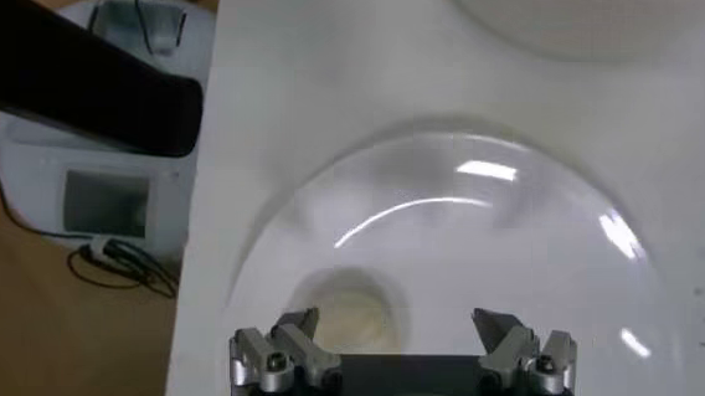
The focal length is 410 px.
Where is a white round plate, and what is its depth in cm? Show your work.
Location: (446, 212)
Edges: (272, 219), (669, 327)
Apparent span = √((669 - 272)² + (327 - 219)²) = 411 px
Actual span ≈ 30.2 cm
Distance = focal length × actual span / apparent span = 410 × 30.2 / 411 = 30.1 cm
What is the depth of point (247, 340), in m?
0.162
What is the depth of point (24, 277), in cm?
100.7
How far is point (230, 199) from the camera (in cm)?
31.2
